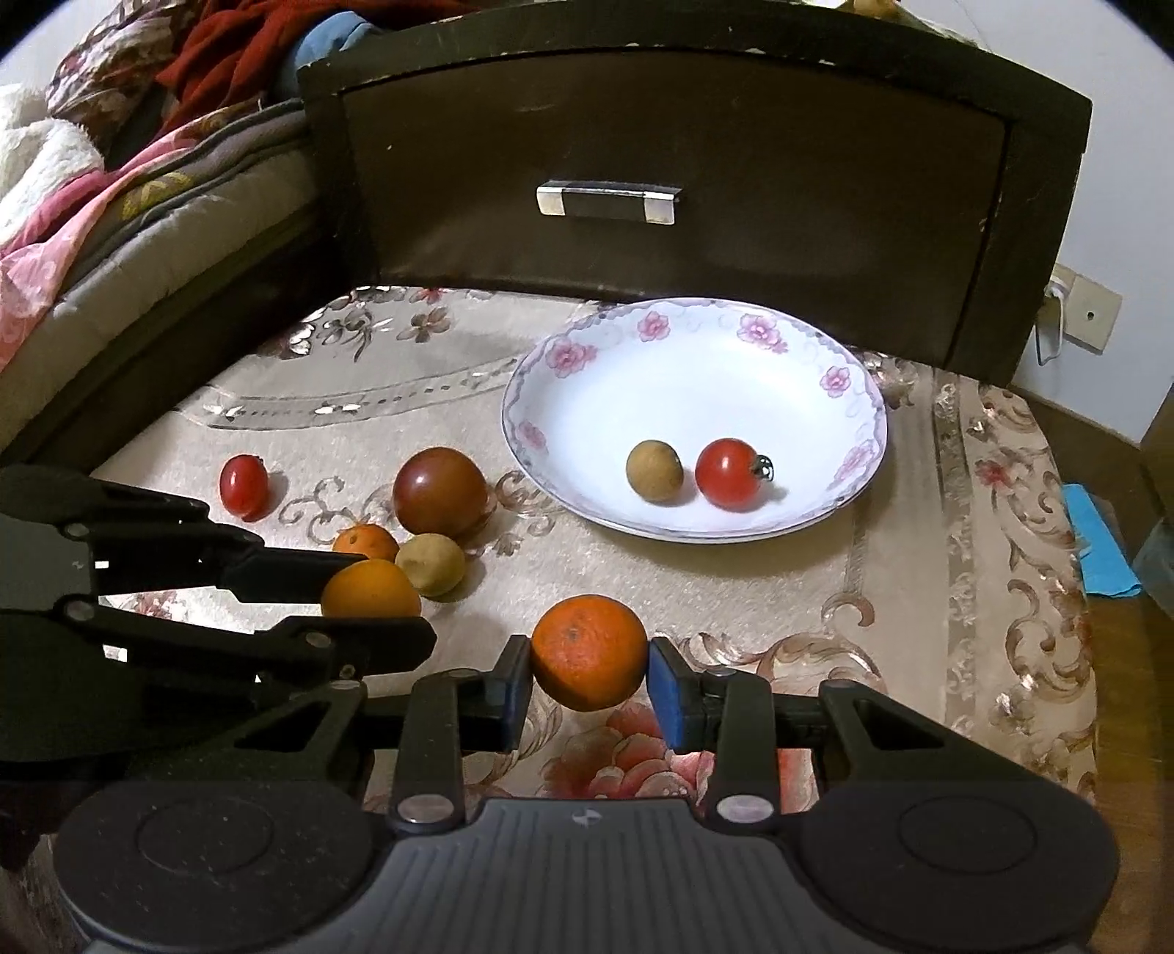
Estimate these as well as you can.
[request] If the tan longan is tapped gently on its right side as the camera sees it, so it shifts a bit, are the orange located at (367, 591) and the tan longan closer together or further apart afterwards?
[reply] closer together
[request] If the image were rotated 90 degrees counterclockwise, would the tan longan be above or below the red cherry tomato located at (245, 486)?
[reply] above
[request] Looking from the bottom of the picture upward, is the mandarin located at (589, 650) seen later than the tan longan?
[reply] no
[request] Pushing the red cherry tomato located at (245, 486) in a straight line until it touches the dark red tomato located at (441, 490): which way does the red cherry tomato located at (245, 486) travel in the camera's view, right or left?
[reply] right
[request] Would the camera flash's light be stronger by the time it reached the orange located at (367, 591) than at the red cherry tomato located at (245, 486)?
[reply] yes
